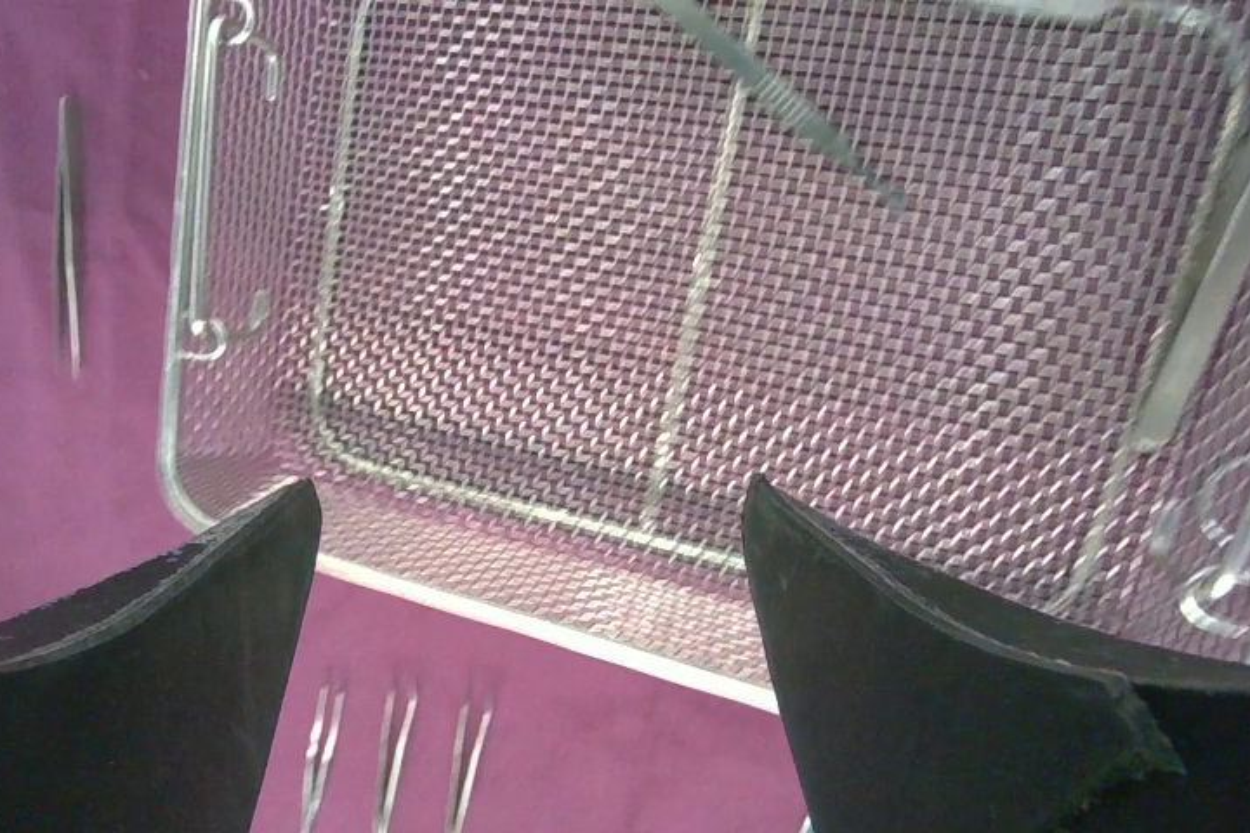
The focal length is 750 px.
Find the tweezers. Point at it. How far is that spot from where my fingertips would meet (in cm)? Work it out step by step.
Where the fingertips would meet: pixel (527, 502), depth ~ 14.9 cm
Tweezers: pixel (66, 264), depth ~ 36.2 cm
Ahead = object depth - fingertip depth = 36.2 - 14.9 = 21.3 cm
Right of the fingertips ~ -22.7 cm
Down from the fingertips ~ -9.1 cm
Distance = sqrt(ahead**2 + right**2 + down**2) = sqrt(21.3**2 + (-22.7)**2 + (-9.1)**2) = 32.4 cm
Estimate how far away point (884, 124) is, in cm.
25.9
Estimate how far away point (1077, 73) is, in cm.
24.0
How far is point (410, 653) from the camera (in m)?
0.340
